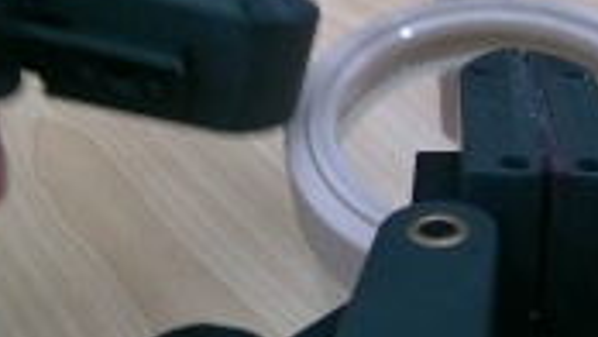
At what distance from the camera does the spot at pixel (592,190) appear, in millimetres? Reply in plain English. Along the camera's viewing axis, the spot at pixel (592,190) is 74 millimetres out.
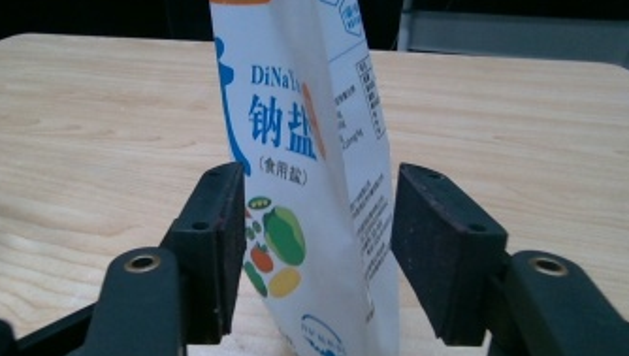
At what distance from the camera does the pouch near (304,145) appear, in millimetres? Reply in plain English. Along the camera's viewing axis, the pouch near (304,145) is 105 millimetres out.
